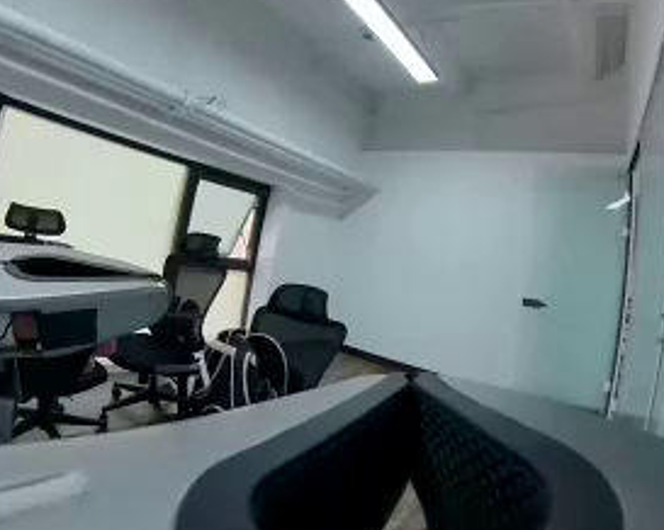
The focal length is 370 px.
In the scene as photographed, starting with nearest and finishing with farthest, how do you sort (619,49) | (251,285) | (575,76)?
1. (619,49)
2. (575,76)
3. (251,285)

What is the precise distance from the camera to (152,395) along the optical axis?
7.038 ft

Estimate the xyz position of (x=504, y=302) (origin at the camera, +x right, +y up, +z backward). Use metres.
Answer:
(1.454, -0.360, -2.911)

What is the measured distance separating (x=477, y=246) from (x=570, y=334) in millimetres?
1107

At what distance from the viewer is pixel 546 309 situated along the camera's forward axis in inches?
105.09

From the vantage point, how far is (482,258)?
120.50 inches

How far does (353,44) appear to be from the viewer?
10.020 ft

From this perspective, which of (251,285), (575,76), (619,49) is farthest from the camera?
(251,285)

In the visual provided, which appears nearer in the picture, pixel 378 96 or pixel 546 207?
pixel 546 207

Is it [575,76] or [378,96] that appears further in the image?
[378,96]

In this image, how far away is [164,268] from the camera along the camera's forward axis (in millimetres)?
2388

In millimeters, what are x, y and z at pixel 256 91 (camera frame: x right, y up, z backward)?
(-684, 1424, -2914)

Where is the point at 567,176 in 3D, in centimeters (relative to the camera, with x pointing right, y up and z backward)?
(196.9, 71.9, -258.6)

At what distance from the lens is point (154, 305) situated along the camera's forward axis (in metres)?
0.212

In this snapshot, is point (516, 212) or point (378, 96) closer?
point (516, 212)

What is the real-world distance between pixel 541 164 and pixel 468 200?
0.758 metres

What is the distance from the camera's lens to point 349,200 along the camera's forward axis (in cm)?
407.9

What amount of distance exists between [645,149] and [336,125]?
289.5 cm

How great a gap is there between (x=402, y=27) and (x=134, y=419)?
281.7 centimetres

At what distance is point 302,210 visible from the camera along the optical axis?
3.765 meters

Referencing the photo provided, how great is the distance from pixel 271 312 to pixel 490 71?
2.986m

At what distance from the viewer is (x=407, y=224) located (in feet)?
11.790

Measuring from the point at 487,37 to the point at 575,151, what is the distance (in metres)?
1.271
